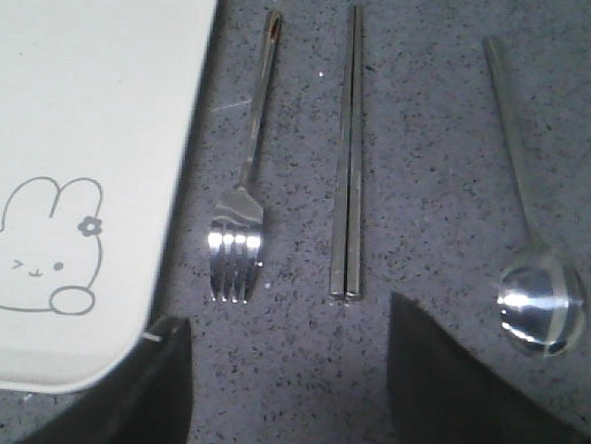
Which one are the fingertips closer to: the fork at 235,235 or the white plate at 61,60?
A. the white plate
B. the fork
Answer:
B
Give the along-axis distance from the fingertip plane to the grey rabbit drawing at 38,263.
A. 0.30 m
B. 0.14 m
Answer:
B
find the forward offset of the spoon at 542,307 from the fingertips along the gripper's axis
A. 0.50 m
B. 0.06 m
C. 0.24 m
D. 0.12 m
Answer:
D
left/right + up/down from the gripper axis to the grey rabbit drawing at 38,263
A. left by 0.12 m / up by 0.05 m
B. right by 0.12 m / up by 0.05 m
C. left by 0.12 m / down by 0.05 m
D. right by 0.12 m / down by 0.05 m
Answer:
C
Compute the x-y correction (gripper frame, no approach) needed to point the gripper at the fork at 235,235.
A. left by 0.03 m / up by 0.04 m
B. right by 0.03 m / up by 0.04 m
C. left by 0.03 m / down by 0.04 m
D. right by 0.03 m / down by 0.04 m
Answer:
C
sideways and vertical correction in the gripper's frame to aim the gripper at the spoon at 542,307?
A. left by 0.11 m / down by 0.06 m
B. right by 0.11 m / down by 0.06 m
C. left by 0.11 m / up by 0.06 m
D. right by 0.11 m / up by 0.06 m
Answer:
B
